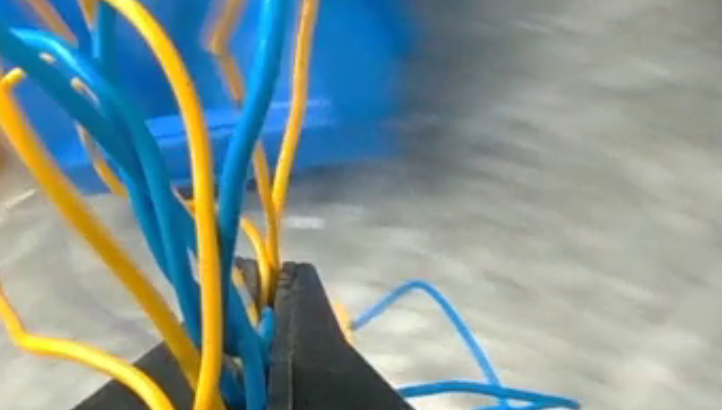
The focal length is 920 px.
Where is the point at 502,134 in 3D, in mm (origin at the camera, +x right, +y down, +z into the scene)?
(54, -28, 363)

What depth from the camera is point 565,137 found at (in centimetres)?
35.2

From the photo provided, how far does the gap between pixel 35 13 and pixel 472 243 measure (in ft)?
0.641

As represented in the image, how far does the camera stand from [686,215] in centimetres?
32.2

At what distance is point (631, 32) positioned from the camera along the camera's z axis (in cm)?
35.8

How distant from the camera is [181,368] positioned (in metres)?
0.096

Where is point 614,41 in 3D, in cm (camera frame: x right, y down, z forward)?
(9.8, -6.4, 36.0)

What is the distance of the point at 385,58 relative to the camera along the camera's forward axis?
0.376 metres

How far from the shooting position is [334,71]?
12.76 inches

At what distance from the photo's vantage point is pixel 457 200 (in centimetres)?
35.9

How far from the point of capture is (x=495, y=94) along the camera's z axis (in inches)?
14.61

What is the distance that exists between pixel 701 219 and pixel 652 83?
57 mm

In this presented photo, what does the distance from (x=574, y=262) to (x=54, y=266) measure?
0.796ft

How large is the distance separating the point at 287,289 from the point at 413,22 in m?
0.285

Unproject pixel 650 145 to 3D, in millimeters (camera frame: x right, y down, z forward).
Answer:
(103, -22, 337)

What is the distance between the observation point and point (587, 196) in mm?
339

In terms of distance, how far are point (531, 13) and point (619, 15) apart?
3.5 centimetres
